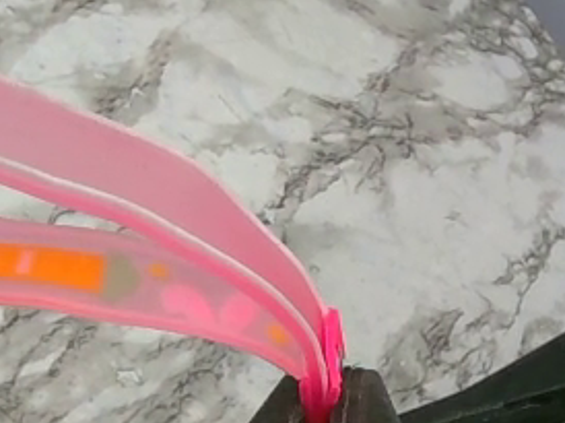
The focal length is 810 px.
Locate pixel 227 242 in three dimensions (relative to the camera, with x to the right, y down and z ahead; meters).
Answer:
(-0.007, 0.004, 0.108)

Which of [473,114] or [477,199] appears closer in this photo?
[477,199]

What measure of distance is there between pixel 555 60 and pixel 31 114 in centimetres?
63.5

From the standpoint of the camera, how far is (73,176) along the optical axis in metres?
0.102

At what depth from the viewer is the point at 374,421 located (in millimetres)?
110

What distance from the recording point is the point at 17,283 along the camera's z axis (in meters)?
0.109

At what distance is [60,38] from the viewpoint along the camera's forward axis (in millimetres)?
418

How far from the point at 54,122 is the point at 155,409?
0.263 meters

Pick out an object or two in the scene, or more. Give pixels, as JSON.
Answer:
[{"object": "keyring", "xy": [9, 205]}]

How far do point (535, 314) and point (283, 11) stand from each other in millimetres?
247

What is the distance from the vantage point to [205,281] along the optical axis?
0.361ft

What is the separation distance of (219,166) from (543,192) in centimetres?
26.1

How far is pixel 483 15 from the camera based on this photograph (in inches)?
25.20

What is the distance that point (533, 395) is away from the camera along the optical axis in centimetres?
18.0

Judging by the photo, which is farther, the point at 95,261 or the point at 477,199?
the point at 477,199

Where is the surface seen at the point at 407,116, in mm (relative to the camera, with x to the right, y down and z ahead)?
(82, -61, 529)

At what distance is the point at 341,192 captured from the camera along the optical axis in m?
0.466

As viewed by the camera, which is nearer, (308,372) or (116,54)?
(308,372)
